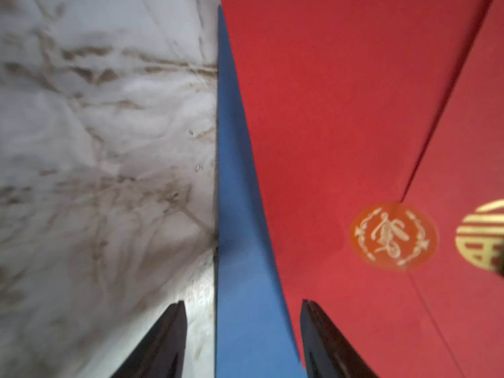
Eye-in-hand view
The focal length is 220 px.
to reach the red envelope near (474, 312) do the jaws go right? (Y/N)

Y

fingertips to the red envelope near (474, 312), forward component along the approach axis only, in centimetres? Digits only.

1.9

